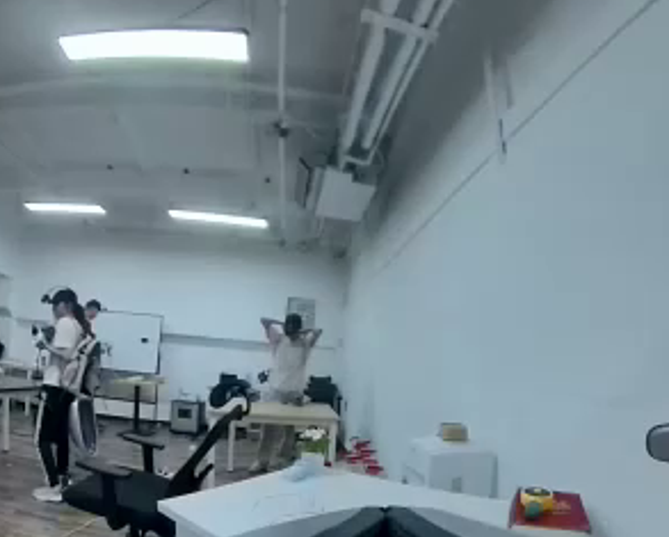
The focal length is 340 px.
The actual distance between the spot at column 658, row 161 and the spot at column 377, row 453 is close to 290.5 cm.
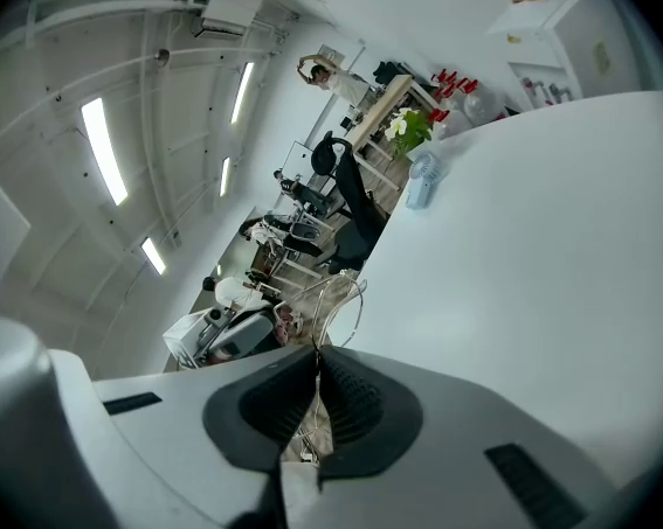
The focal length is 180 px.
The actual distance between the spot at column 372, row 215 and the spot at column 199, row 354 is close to 109.0 cm.
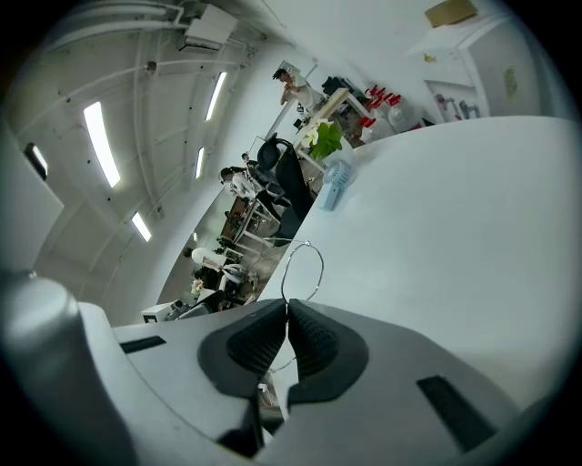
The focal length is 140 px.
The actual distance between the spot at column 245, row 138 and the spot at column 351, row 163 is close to 528.8 cm.
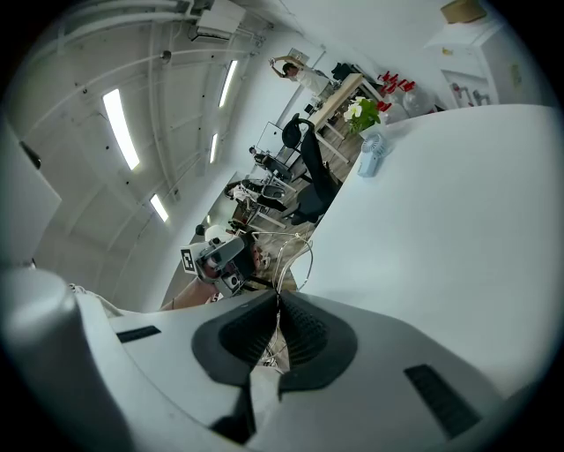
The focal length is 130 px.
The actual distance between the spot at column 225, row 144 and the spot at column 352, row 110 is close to 612.3 cm.
